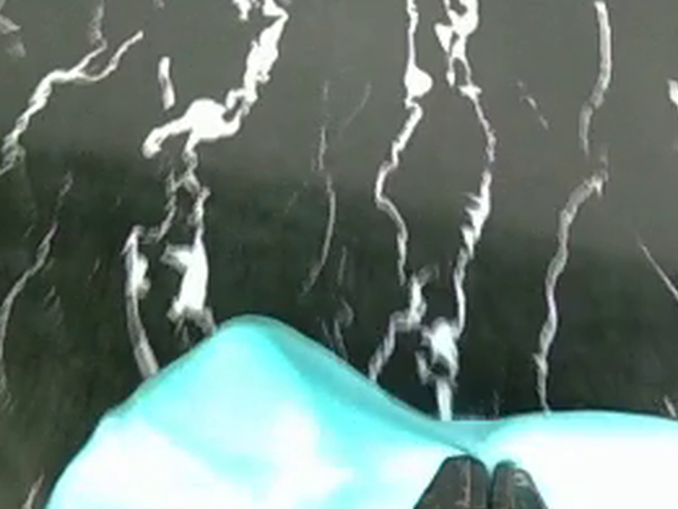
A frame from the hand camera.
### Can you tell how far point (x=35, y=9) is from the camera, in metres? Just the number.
0.254

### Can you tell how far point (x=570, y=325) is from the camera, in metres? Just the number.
0.274

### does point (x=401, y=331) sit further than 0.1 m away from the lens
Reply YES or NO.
YES

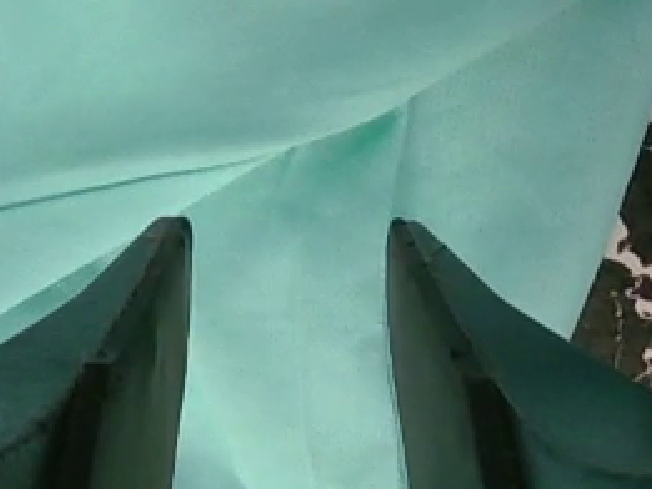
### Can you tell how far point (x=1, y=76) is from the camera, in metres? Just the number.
0.214

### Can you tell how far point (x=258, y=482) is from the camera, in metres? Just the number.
0.252

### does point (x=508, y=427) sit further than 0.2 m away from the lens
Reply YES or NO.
NO

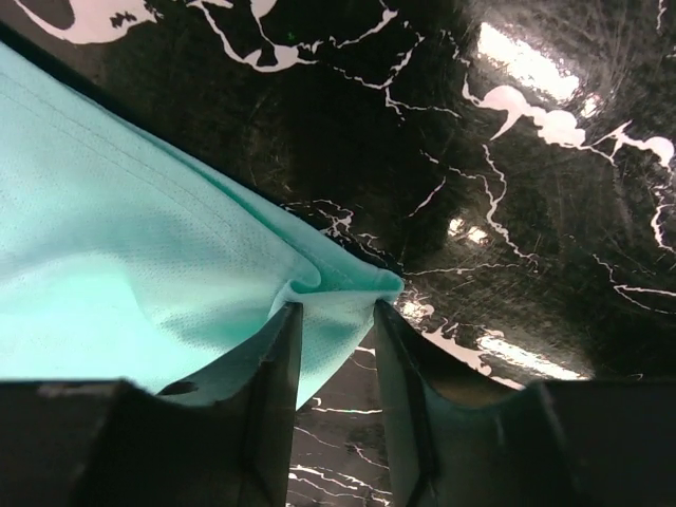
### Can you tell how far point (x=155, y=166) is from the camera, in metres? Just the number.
0.122

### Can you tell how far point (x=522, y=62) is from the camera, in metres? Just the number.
0.096

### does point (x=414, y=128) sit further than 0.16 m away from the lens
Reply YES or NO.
NO

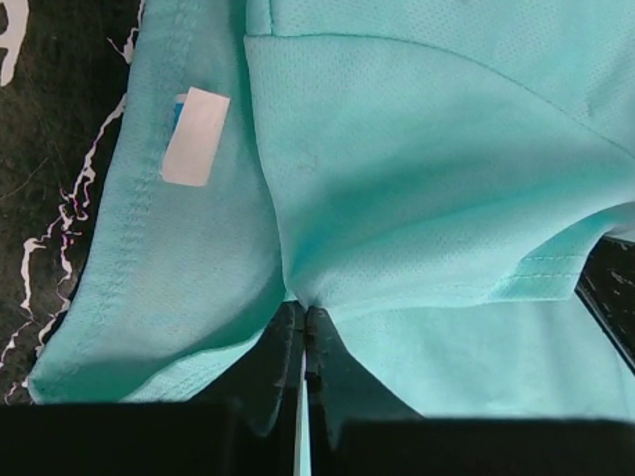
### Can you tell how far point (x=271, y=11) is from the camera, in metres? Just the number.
0.136

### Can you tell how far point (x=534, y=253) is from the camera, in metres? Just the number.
0.190

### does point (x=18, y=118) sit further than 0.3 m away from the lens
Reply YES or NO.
NO

